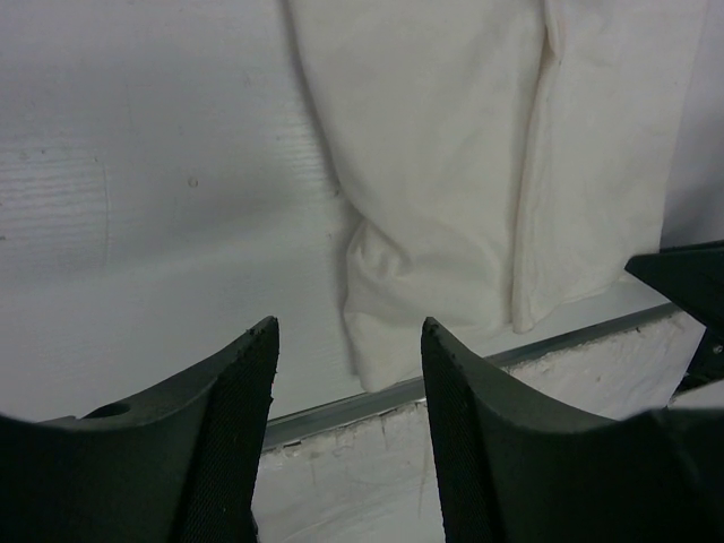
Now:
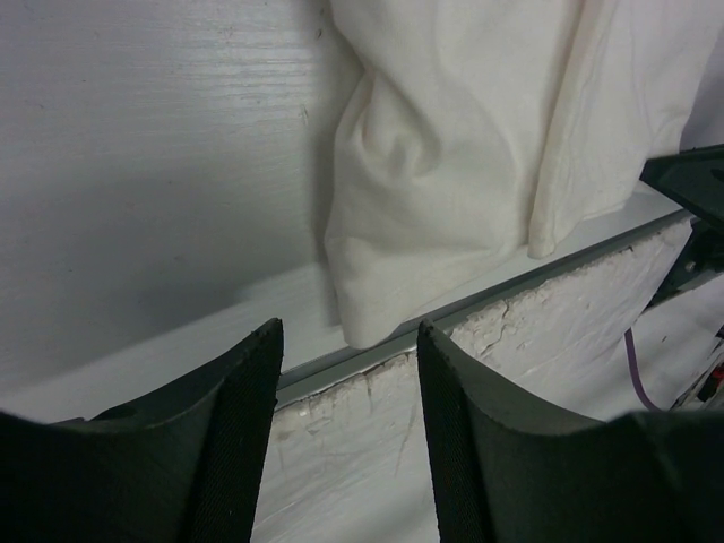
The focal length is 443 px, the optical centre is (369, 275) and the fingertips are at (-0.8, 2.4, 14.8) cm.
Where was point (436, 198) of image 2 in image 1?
[418, 290]
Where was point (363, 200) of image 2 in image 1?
[364, 290]
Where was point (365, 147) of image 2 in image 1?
[363, 258]
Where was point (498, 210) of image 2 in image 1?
[482, 297]
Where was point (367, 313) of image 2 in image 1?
[376, 365]
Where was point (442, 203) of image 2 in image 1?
[424, 292]
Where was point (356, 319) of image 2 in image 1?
[368, 369]
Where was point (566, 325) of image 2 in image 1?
[577, 395]
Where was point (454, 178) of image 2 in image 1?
[433, 276]
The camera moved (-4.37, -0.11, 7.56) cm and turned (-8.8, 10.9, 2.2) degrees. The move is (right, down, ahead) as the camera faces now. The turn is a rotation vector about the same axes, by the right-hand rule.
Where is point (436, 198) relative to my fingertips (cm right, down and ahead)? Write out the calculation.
Same point in image 1: (418, 290)
Lens distortion: small
Without the rotation = (418, 290) rotated by (8.8, -10.9, -2.2) degrees = (333, 221)
Parallax in x = 333 - 436 = -103 px
Pixels from centre = 333 - 369 = -36 px
Depth = (focal length * move right - pixels from centre * move ahead) / parallax = (443 * (-4.37) - (-36) * 7.56) / (-103) = (-1935.91 - (-272.16)) / (-103) = -1663.75 / (-103) = 16.2 cm
Right of the camera = (x - centre x) * depth / focal length = (436 - 369) * 16.2 / 443 = 2.5 cm
Down from the camera = (y - centre y) * depth / focal length = (198 - 275) * 16.2 / 443 = -2.8 cm
Offset = (right, down, depth) - fingertips = (2.5, -2.8, 16.2) - (-0.8, 2.4, 14.8) = (3.3, -5.2, 1.4) cm
Would the fingertips close on that exact spot? no
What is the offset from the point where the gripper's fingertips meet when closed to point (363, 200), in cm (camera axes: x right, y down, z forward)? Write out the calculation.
Same point in image 1: (364, 290)
Lens distortion: small
Without the rotation = (364, 290) rotated by (8.8, -10.9, -2.2) degrees = (277, 223)
Parallax in x = 277 - 363 = -86 px
Pixels from centre = 277 - 369 = -92 px
Depth = (focal length * move right - pixels from centre * move ahead) / parallax = (443 * (-4.37) - (-92) * 7.56) / (-86) = (-1935.91 - (-695.52)) / (-86) = -1240.39 / (-86) = 14.4 cm
Right of the camera = (x - centre x) * depth / focal length = (363 - 369) * 14.4 / 443 = -0.2 cm
Down from the camera = (y - centre y) * depth / focal length = (200 - 275) * 14.4 / 443 = -2.4 cm
Offset = (right, down, depth) - fingertips = (-0.2, -2.4, 14.4) - (-0.8, 2.4, 14.8) = (0.6, -4.8, -0.4) cm
Would the fingertips close on that exact spot? no
